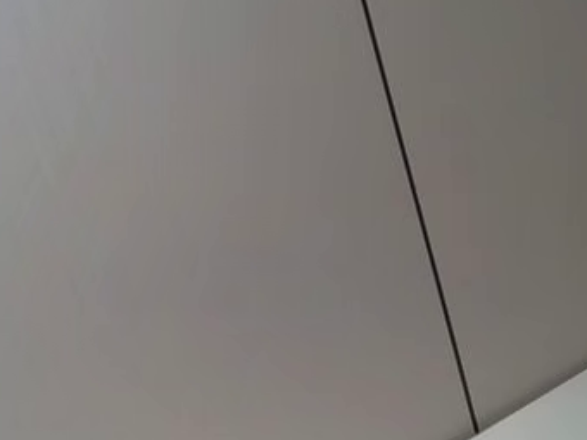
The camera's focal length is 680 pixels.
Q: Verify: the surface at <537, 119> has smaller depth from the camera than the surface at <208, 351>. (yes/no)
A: No
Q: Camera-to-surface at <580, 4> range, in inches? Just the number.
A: 22.7
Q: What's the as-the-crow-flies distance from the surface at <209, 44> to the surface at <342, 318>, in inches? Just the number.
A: 8.8
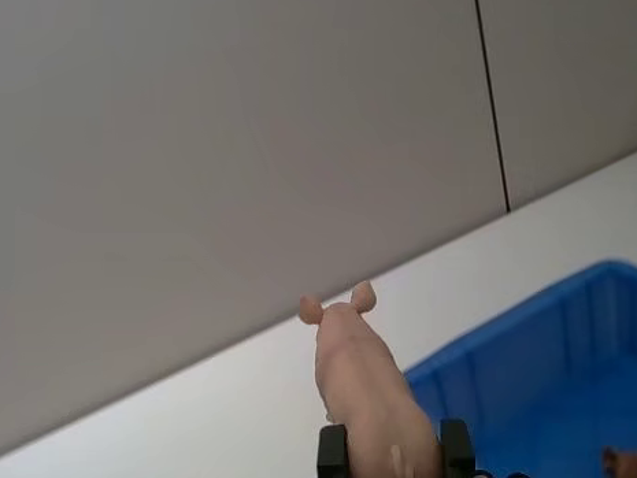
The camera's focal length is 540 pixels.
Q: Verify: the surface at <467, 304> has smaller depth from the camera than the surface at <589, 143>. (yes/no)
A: Yes
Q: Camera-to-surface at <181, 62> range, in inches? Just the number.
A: 16.9
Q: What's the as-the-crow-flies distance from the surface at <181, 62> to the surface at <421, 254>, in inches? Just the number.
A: 11.4
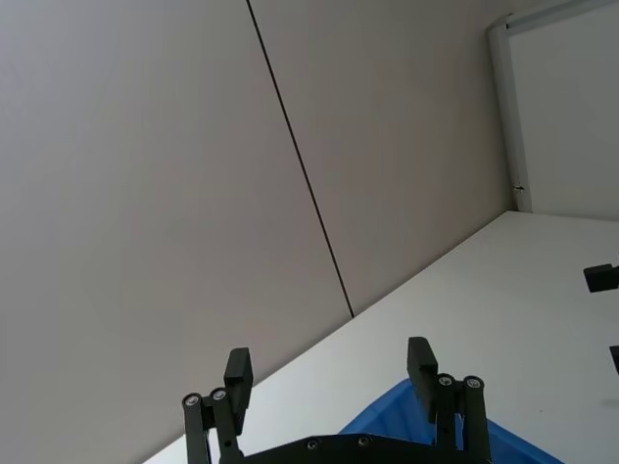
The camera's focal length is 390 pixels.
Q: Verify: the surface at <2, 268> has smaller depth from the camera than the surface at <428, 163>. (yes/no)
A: Yes
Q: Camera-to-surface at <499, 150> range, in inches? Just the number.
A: 28.8
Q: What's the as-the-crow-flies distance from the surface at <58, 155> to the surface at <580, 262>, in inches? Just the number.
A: 26.9
